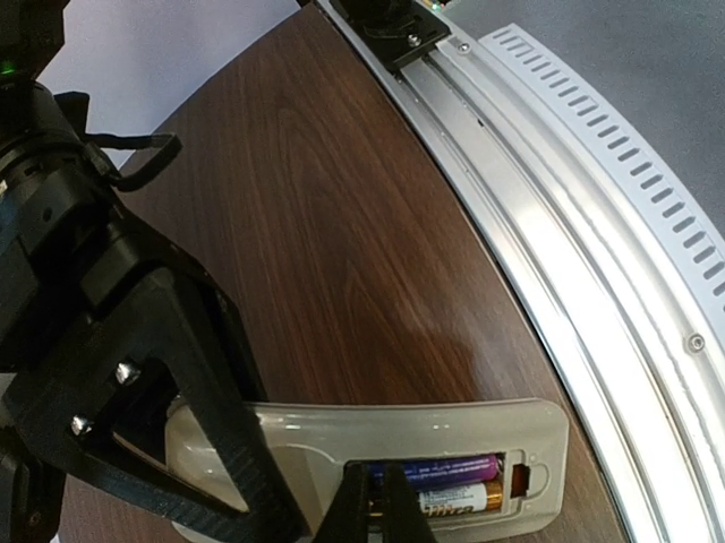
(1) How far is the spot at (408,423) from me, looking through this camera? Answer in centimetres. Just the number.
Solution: 10.1
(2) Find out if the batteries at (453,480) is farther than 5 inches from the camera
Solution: Nope
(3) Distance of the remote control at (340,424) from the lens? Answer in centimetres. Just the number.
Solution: 10.0
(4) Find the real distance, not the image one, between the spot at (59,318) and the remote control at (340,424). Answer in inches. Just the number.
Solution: 3.1
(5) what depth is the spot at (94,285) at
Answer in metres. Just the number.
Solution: 0.071
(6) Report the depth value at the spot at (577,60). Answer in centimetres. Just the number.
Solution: 22.8
